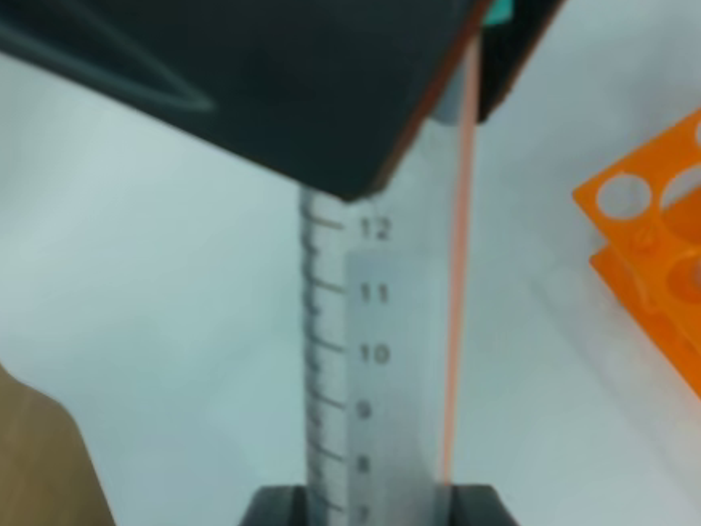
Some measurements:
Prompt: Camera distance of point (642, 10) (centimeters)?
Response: 40.8

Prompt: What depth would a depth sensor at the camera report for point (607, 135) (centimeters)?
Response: 39.1

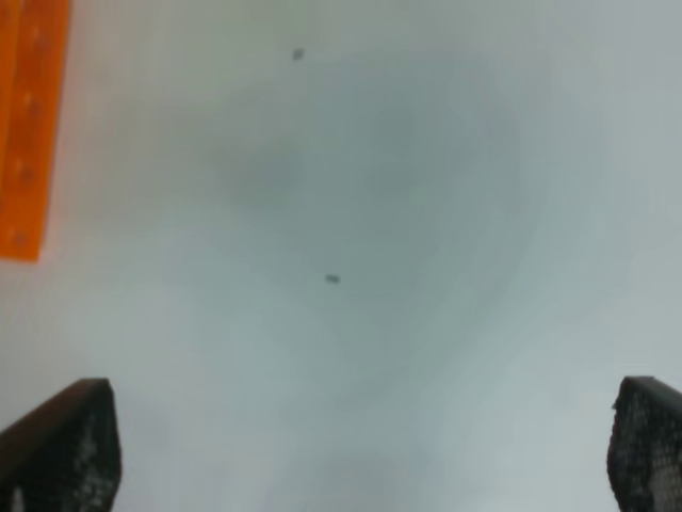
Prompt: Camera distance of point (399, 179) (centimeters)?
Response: 35.7

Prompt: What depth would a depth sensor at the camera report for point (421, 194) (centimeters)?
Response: 35.7

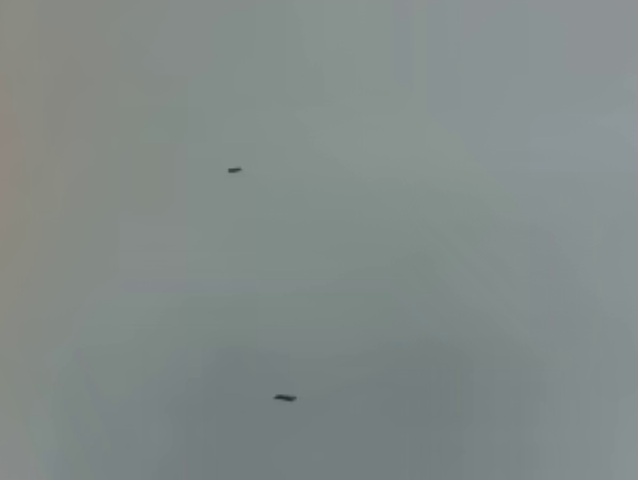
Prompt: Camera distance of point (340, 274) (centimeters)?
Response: 51.4

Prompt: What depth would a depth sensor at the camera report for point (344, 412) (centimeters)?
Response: 46.7

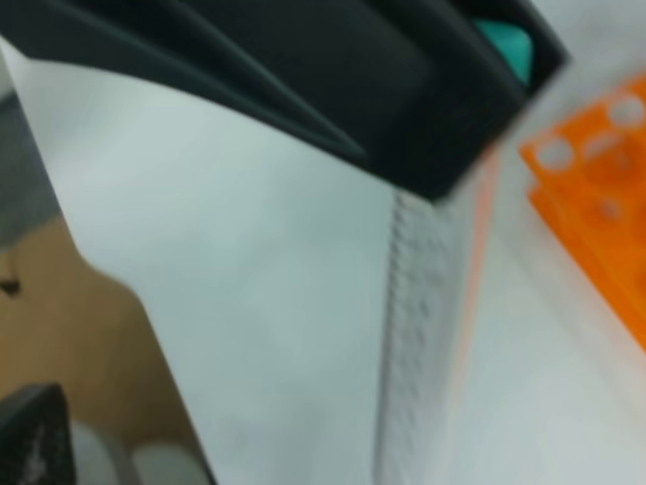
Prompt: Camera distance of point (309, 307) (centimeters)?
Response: 42.8

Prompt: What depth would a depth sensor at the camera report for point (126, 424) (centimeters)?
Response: 133.7

